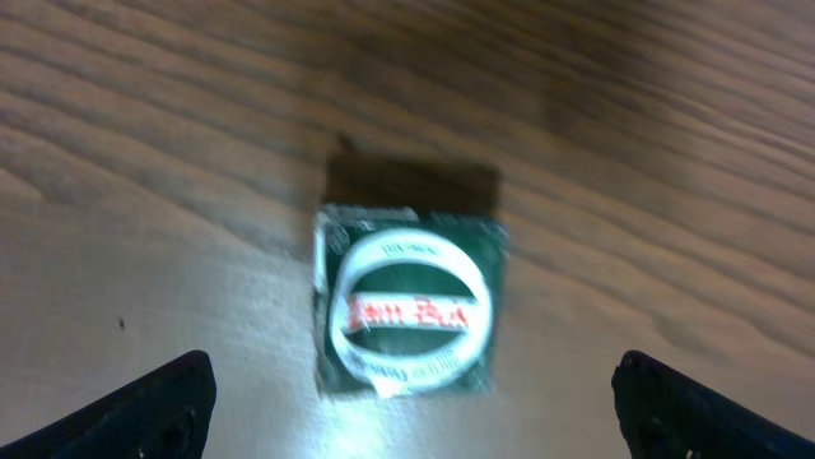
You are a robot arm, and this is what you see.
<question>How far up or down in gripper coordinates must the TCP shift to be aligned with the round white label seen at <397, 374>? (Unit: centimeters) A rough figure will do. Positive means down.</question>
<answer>3</answer>
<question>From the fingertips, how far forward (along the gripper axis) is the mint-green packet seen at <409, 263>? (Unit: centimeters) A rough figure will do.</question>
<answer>4</answer>
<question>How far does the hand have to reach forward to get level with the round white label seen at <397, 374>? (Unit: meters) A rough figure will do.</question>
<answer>0.03</answer>
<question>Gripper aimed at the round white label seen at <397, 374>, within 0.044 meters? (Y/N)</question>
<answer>Y.</answer>
